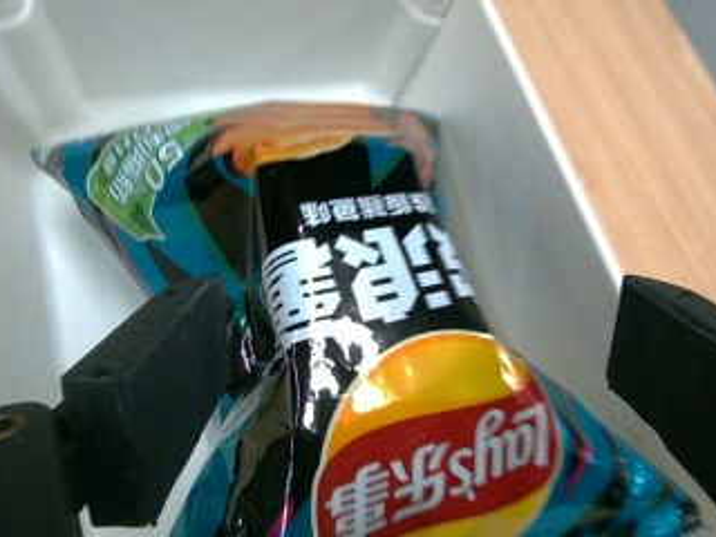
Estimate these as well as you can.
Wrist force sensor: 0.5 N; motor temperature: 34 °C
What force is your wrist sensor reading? 0.5 N
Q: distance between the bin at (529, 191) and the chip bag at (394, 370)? That's roughly 125 millimeters.
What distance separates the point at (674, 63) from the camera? 352 millimeters.
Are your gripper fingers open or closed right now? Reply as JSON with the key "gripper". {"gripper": "open"}
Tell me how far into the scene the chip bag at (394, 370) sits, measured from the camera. It's 95 millimeters away.
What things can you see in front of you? I can see a Lay's bag, a white bin, a wood-grain surface and my two black gripper fingers.
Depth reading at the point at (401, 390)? The camera is 94 millimeters from the point at (401, 390).
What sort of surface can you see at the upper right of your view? It is a light brown surface with a wood grain.
